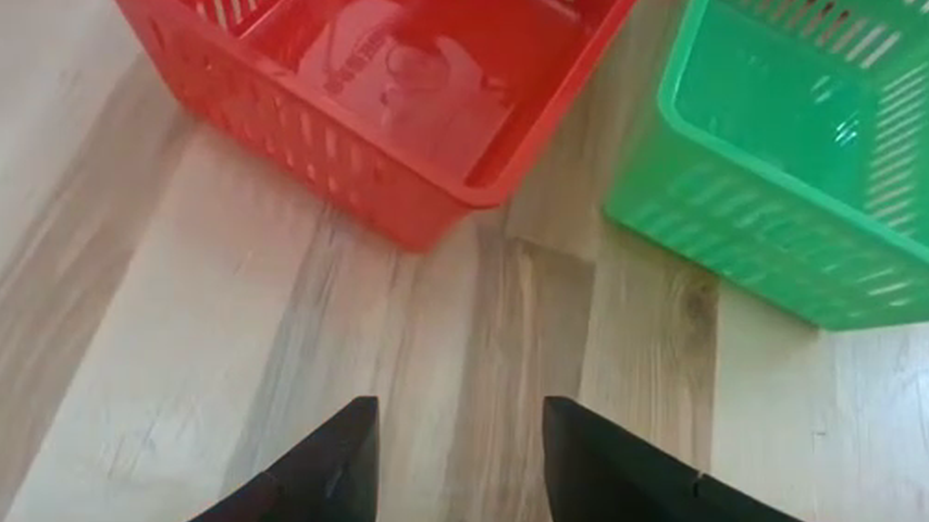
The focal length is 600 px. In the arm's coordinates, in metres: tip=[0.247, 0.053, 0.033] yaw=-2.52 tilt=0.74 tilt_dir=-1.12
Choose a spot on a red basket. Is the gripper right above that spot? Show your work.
Red basket: pixel (396, 84)
Where the gripper would land: (424, 463)
Offset right in the picture ≈ -0.010 m
Offset up in the picture ≈ 0.119 m
Picture right, in the arm's axes = (cos(yaw), sin(yaw)) = (cos(-2.52), sin(-2.52)) = (-0.813, -0.582)
Picture up, in the arm's axes = (-sin(yaw), cos(yaw)) = (0.582, -0.813)
Move = offset right × picture right + offset up × picture up = -0.010 × (-0.813, -0.582) + 0.119 × (0.582, -0.813) = (0.077, -0.091) m
New position = tip + move = (0.247, 0.053) + (0.077, -0.091) = (0.324, -0.038) m
Distance to move = √(0.077² + (-0.091)²) = 0.119 m
Lined up (within 0.02 m)? 0.119 ≥ 0.02, so no
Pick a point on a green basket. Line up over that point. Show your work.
Green basket: pixel (794, 119)
Where the gripper would land: (424, 463)
Offset right in the picture ≈ 0.141 m
Offset up in the picture ≈ 0.130 m
Picture right, in the arm's axes = (cos(yaw), sin(yaw)) = (cos(-2.52), sin(-2.52)) = (-0.813, -0.582)
Picture up, in the arm's axes = (-sin(yaw), cos(yaw)) = (0.582, -0.813)
Move = offset right × picture right + offset up × picture up = 0.141 × (-0.813, -0.582) + 0.130 × (0.582, -0.813) = (-0.039, -0.188) m
New position = tip + move = (0.247, 0.053) + (-0.039, -0.188) = (0.208, -0.135) m
Distance to move = √((-0.039)² + (-0.188)²) = 0.192 m
Lined up already (within 0.02 m)? 0.192 ≥ 0.02, so no
